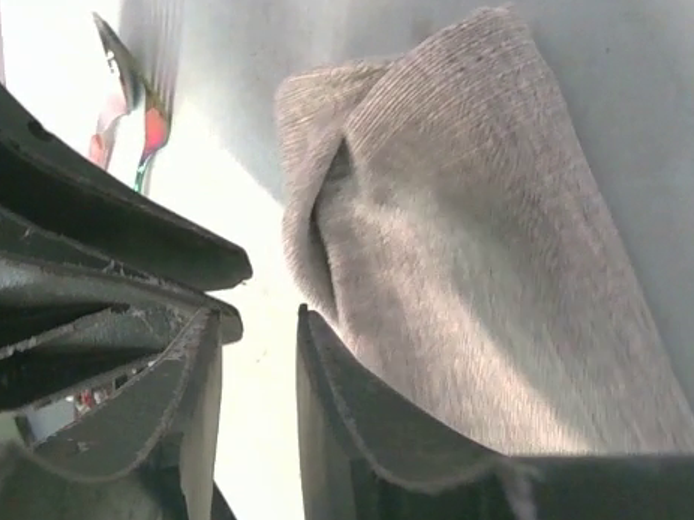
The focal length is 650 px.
> Figure out the distance from the fingertips to the napkin seen at 472,246. Reply in plain English.
I estimate 51 millimetres.
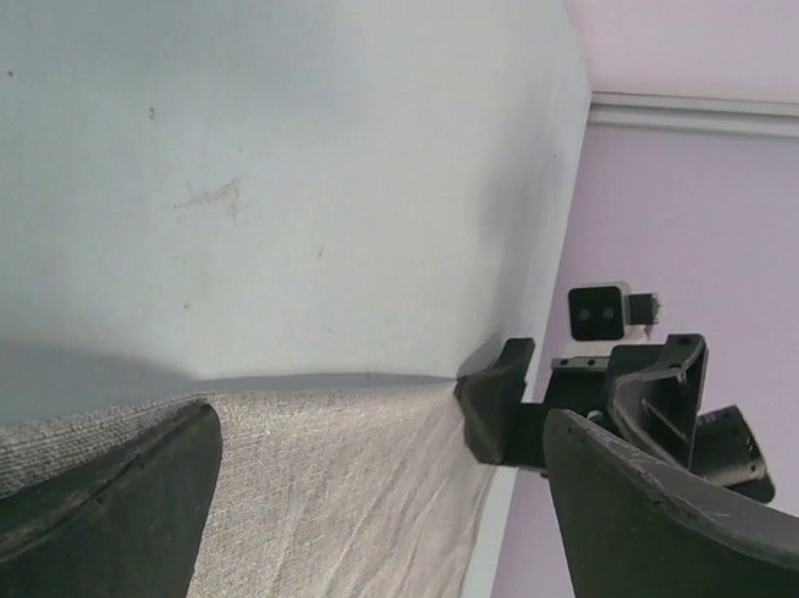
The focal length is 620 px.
> Figure out the distance from the fingertips to the napkin seen at 341,519. Reply in plain English.
I estimate 106 millimetres.
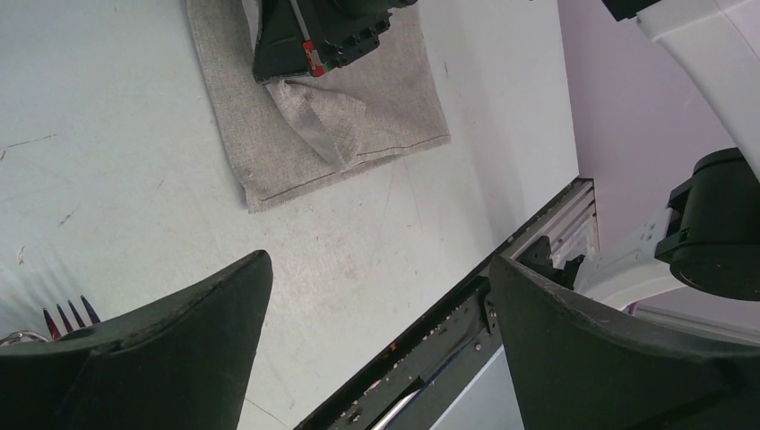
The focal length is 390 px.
> Figure out the distance from the fingertips to the napkin seen at 394,124. Reply in plain English.
I estimate 299 millimetres.
